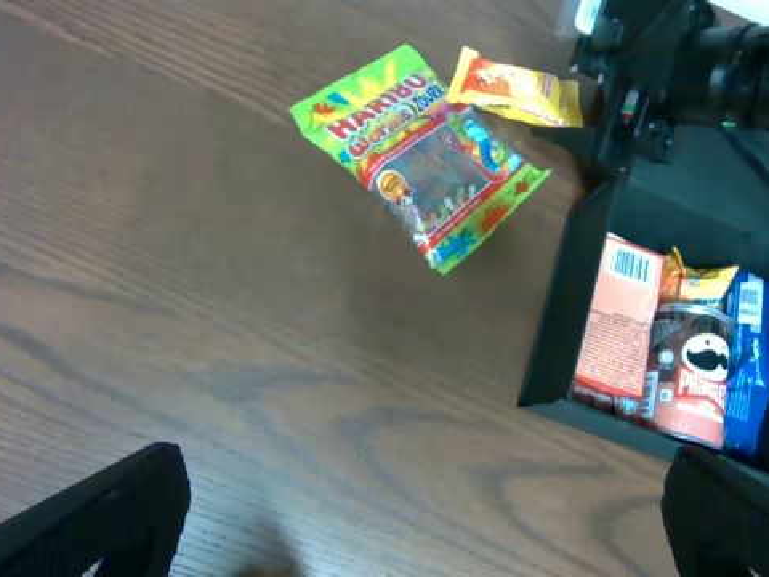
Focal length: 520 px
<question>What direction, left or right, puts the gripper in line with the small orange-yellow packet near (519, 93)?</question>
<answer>right</answer>
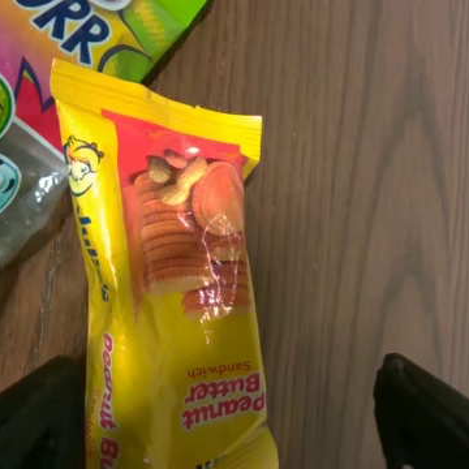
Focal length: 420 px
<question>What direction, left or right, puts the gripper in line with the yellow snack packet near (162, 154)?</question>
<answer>left</answer>
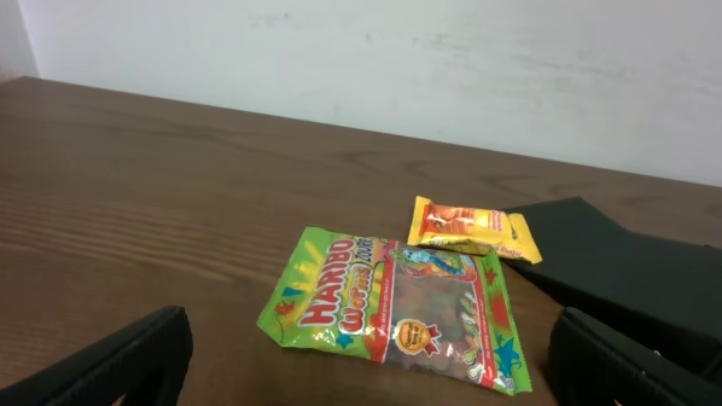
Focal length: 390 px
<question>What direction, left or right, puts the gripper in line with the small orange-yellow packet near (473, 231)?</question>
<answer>right</answer>
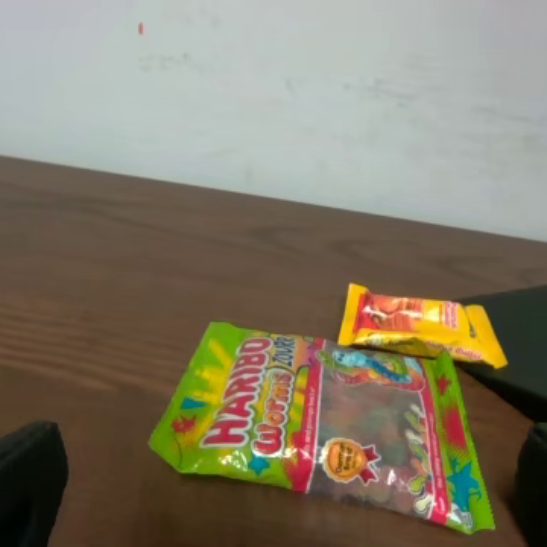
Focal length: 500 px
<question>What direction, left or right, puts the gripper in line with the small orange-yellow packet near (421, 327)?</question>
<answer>right</answer>
